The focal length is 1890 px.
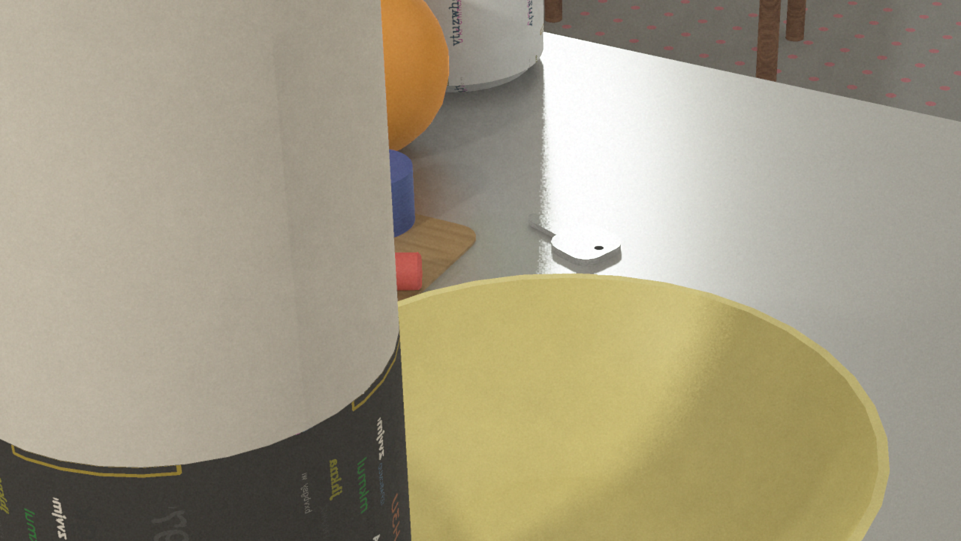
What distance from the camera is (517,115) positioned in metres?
0.812

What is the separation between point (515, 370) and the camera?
1.963ft

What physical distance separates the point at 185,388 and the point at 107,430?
0.65 inches

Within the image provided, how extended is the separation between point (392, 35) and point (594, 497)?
24.0 centimetres

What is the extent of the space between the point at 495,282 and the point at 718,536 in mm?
109

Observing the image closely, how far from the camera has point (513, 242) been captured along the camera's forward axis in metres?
0.716

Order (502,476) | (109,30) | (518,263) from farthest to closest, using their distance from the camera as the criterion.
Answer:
(518,263) > (502,476) > (109,30)

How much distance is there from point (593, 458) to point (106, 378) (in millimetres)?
282

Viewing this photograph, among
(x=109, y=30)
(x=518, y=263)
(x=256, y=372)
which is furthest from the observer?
(x=518, y=263)

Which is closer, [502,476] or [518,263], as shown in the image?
[502,476]

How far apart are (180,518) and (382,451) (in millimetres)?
44

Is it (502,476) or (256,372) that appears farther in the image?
(502,476)

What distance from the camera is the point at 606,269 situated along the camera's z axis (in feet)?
2.285

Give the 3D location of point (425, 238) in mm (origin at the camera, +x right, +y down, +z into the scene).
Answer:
(-21, -12, 718)

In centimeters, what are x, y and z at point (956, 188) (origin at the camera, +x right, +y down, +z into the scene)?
(18.8, -3.2, 74.4)

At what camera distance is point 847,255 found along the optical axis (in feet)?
2.300

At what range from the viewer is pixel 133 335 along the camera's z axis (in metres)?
0.321

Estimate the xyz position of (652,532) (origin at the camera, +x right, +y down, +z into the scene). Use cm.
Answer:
(5.1, 7.7, 55.6)

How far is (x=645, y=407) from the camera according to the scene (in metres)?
0.591

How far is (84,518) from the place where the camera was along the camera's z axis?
34.3 centimetres

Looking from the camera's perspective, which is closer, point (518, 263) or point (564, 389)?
point (564, 389)

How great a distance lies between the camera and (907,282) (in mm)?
683

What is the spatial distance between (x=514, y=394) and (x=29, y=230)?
30.0 cm
